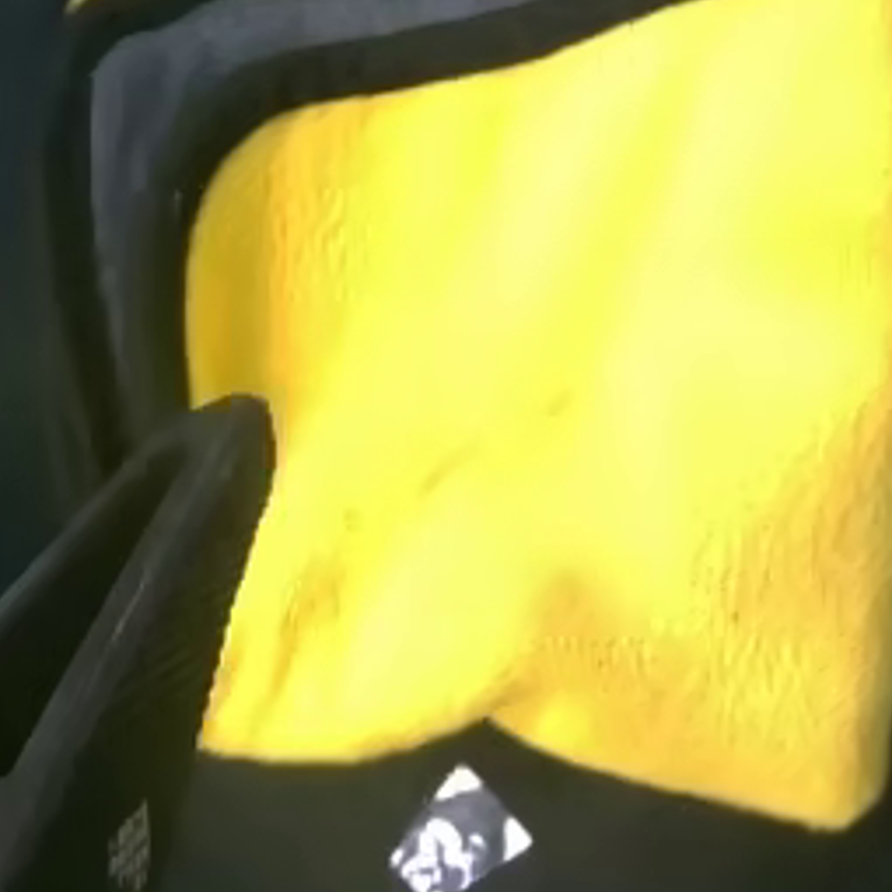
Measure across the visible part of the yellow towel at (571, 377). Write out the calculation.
Real size ~ 11.9 cm
Endpoints: (571, 47), (571, 760)
Size in the image = 760 - 47 = 713 px
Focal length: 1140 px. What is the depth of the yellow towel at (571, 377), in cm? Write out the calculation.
Depth = focal length * real size / size in the image = 1140 * 11.9 / 713 = 19.0 cm
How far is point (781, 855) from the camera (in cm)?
20.9
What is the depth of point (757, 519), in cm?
17.4
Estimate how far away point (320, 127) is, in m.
0.198
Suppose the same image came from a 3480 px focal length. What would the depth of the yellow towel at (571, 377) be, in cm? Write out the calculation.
Depth = focal length * real size / size in the image = 3480 * 11.9 / 713 = 58.1 cm
